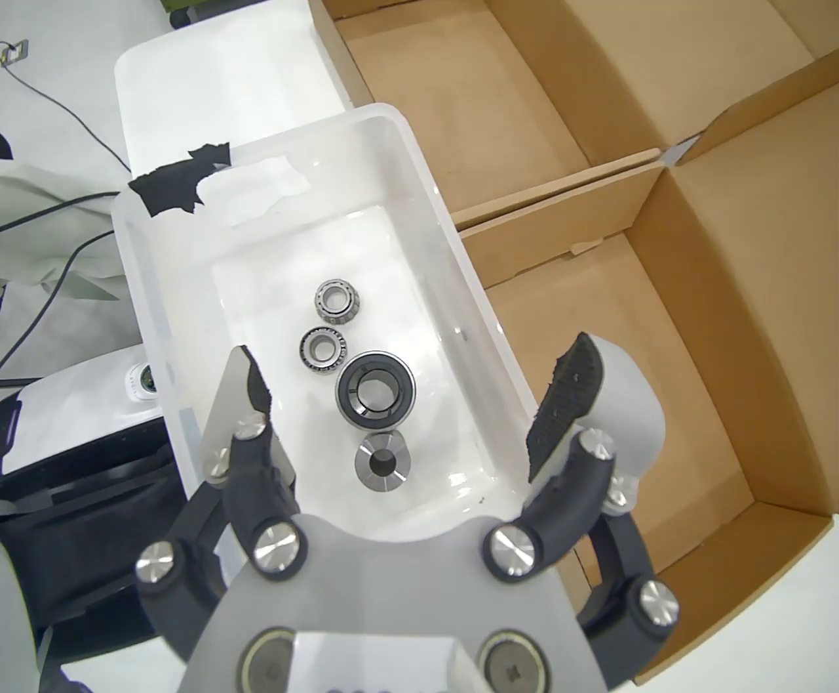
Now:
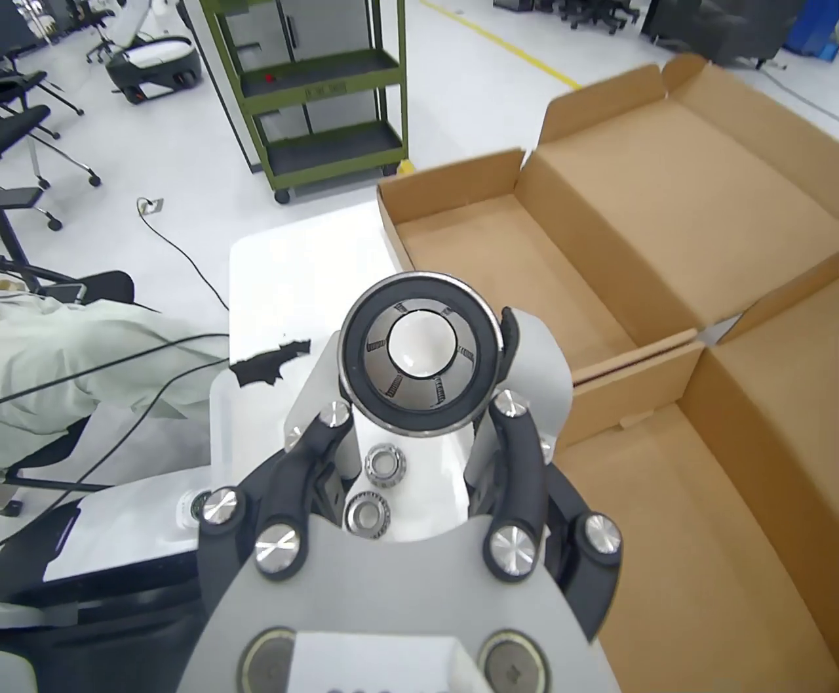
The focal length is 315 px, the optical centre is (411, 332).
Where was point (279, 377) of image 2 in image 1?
[198, 201]
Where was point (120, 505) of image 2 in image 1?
[63, 389]
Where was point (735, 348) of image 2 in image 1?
[693, 169]
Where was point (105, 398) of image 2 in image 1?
[10, 276]
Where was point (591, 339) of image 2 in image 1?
[552, 168]
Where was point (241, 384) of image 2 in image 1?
[152, 214]
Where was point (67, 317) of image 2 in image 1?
out of view
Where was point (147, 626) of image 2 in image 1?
[125, 493]
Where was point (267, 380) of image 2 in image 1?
[184, 207]
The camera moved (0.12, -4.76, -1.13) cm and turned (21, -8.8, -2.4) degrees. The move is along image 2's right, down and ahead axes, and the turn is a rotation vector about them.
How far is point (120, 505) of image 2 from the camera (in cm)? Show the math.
Same point in image 1: (63, 389)
Lens distortion: too large to triangulate
Depth by eye ≈ 49.9 cm
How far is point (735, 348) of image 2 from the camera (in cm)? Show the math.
Same point in image 1: (693, 169)
Lens distortion: too large to triangulate
Depth by eye ≈ 23.2 cm
